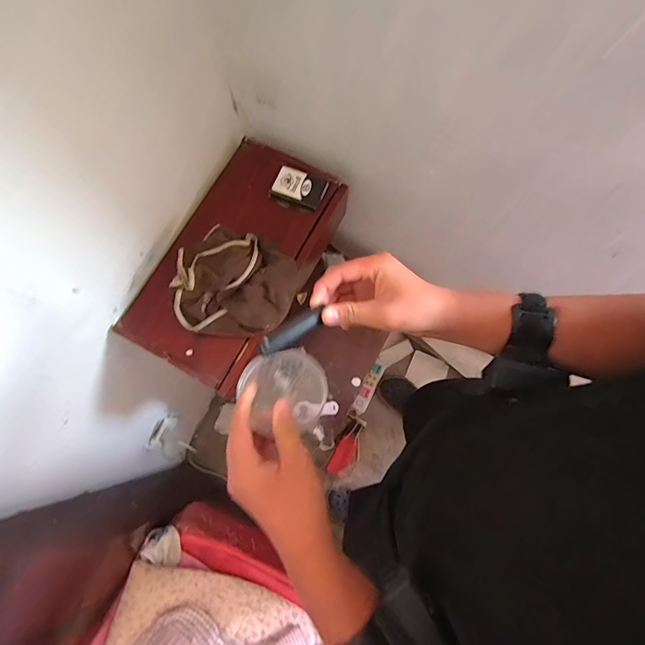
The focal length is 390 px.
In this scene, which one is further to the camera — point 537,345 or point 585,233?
point 585,233

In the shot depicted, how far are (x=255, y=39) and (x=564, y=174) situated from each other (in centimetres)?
46.9

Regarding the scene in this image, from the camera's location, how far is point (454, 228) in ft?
2.431

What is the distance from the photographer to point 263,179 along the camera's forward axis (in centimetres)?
68.7

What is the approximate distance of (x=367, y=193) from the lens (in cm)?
75.9

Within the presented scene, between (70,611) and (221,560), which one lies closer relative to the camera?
(70,611)

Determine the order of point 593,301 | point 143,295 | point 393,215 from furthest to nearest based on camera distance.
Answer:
1. point 393,215
2. point 143,295
3. point 593,301

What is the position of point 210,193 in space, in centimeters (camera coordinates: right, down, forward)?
(-19.7, -22.7, 68.7)

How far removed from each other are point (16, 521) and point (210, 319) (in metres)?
0.400

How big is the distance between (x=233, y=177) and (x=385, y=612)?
646 mm

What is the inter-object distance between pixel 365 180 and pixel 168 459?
36.02 inches

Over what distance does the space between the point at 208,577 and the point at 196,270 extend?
61.7 centimetres

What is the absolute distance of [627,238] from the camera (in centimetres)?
58.4

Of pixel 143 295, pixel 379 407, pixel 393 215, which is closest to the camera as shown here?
pixel 143 295

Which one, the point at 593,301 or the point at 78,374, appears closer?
the point at 593,301

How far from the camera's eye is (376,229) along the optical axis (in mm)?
841

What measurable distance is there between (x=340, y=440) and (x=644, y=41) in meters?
1.088

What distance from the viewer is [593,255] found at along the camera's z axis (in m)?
0.642

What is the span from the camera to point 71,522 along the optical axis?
65.1 centimetres

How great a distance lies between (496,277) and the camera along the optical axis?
80.0 centimetres

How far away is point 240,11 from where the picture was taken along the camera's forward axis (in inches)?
20.43

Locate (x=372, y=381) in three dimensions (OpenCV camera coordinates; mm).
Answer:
(163, 191, 1272)

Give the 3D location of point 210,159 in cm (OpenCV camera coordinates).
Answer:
(-18.9, -27.6, 66.2)
